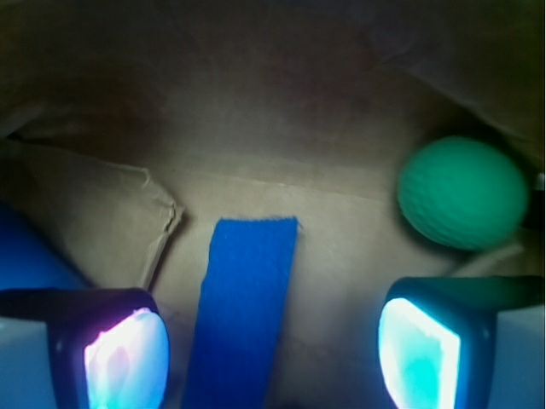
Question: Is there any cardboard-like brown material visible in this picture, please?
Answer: Yes, there is brown material that looks like cardboard or paper.

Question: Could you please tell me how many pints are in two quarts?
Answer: Four pints

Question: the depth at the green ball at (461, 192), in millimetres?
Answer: 84

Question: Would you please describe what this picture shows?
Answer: Two glowing gripper fingers reach over a brown cardboard-like surface with a dimpled green ball, a flat blue strip and part of another blue object at the left.

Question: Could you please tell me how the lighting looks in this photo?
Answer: Dim, with bright glowing gripper tips

